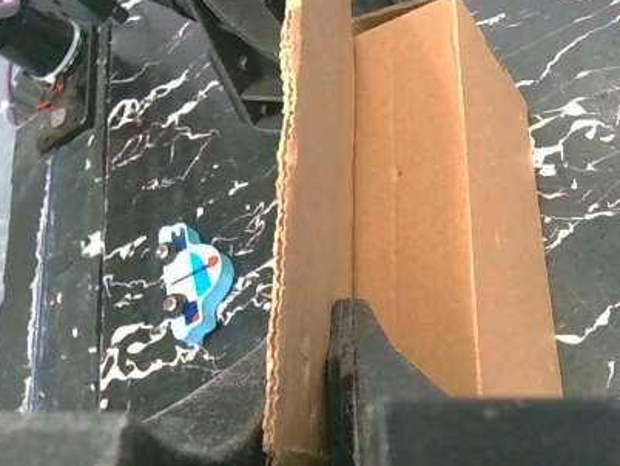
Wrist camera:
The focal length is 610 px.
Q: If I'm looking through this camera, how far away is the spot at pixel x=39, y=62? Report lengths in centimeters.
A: 57.1 centimeters
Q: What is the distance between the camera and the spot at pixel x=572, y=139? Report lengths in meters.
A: 0.285 meters
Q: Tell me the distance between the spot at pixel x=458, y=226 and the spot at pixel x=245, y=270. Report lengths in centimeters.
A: 21.2 centimeters
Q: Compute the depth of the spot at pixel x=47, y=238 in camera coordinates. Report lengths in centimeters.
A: 52.2 centimeters
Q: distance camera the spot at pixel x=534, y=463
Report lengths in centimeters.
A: 3.4 centimeters
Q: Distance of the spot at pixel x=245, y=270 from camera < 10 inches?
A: No
